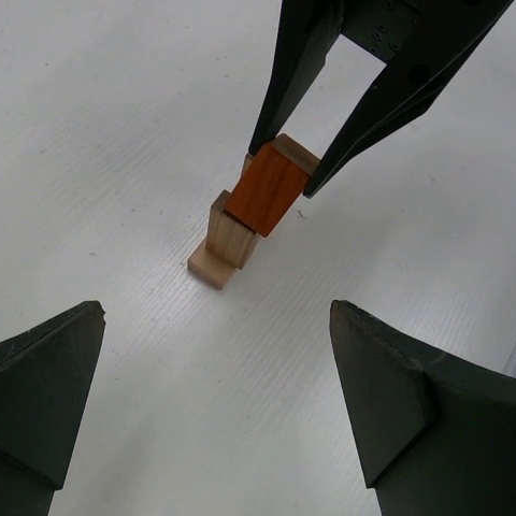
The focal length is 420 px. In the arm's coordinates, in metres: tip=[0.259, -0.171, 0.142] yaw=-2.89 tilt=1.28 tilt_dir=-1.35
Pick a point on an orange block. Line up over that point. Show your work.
Orange block: pixel (270, 192)
Spot straight below the gripper: (203, 367)
Offset right in the picture: about 0.031 m
Offset up in the picture: about 0.074 m
Picture right, in the arm's axes = (cos(yaw), sin(yaw)) = (cos(-2.89), sin(-2.89)) = (-0.969, -0.249)
Picture up, in the arm's axes = (-sin(yaw), cos(yaw)) = (0.249, -0.969)
Move = offset right * picture right + offset up * picture up = 0.031 * (-0.969, -0.249) + 0.074 * (0.249, -0.969) = (-0.012, -0.079) m
Goal = tip + move = (0.259, -0.171) + (-0.012, -0.079) = (0.247, -0.250) m
Distance to move = sqrt((-0.012)^2 + (-0.079)^2) = 0.080 m
Lined up to begin with (within 0.02 m)? 0.080 >= 0.02, so no
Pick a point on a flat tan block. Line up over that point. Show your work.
Flat tan block: pixel (213, 266)
Spot straight below the gripper: (203, 367)
Offset right in the picture: about 0.006 m
Offset up in the picture: about 0.064 m
Picture right, in the arm's axes = (cos(yaw), sin(yaw)) = (cos(-2.89), sin(-2.89)) = (-0.969, -0.249)
Picture up, in the arm's axes = (-sin(yaw), cos(yaw)) = (0.249, -0.969)
Move = offset right * picture right + offset up * picture up = 0.006 * (-0.969, -0.249) + 0.064 * (0.249, -0.969) = (0.010, -0.064) m
Goal = tip + move = (0.259, -0.171) + (0.010, -0.064) = (0.269, -0.235) m
Distance to move = sqrt(0.010^2 + (-0.064)^2) = 0.065 m
Lined up to begin with (within 0.02 m)? 0.065 >= 0.02, so no
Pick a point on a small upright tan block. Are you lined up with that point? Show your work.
Small upright tan block: pixel (232, 230)
Spot straight below the gripper: (203, 367)
Offset right in the picture: about 0.014 m
Offset up in the picture: about 0.067 m
Picture right, in the arm's axes = (cos(yaw), sin(yaw)) = (cos(-2.89), sin(-2.89)) = (-0.969, -0.249)
Picture up, in the arm's axes = (-sin(yaw), cos(yaw)) = (0.249, -0.969)
Move = offset right * picture right + offset up * picture up = 0.014 * (-0.969, -0.249) + 0.067 * (0.249, -0.969) = (0.003, -0.068) m
Goal = tip + move = (0.259, -0.171) + (0.003, -0.068) = (0.262, -0.239) m
Distance to move = sqrt(0.003^2 + (-0.068)^2) = 0.068 m
Lined up (within 0.02 m)? 0.068 >= 0.02, so no
